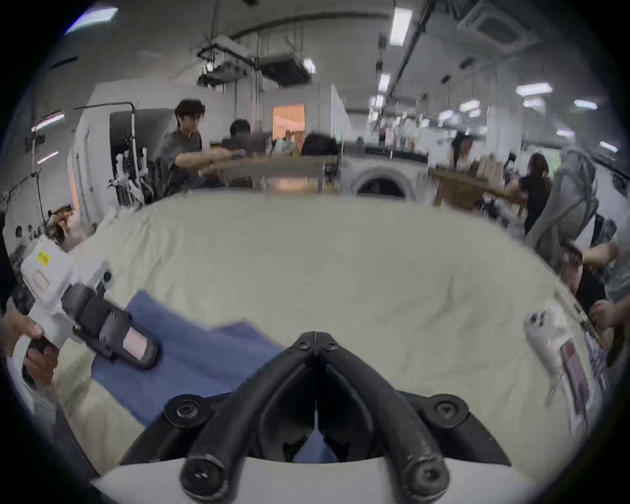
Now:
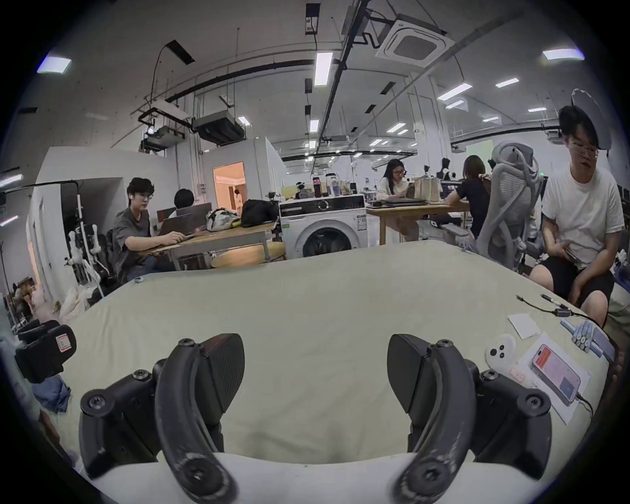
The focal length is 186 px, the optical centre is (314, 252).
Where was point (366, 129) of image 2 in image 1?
[438, 98]
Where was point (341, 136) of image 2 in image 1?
[411, 99]
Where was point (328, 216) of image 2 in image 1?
[390, 164]
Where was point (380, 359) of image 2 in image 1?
[430, 287]
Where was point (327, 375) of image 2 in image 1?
[377, 286]
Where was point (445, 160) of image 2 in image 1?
[512, 155]
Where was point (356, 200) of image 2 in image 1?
[420, 157]
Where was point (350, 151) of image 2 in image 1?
[418, 117]
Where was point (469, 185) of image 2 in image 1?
[531, 179]
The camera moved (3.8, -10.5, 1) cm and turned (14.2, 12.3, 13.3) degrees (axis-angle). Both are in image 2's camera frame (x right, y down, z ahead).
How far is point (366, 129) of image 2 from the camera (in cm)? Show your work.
Same point in image 1: (438, 98)
Lens distortion: too large to triangulate
Estimated depth: about 693.3 cm
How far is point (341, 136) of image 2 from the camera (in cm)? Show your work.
Same point in image 1: (411, 99)
Lens distortion: too large to triangulate
Estimated depth: about 717.6 cm
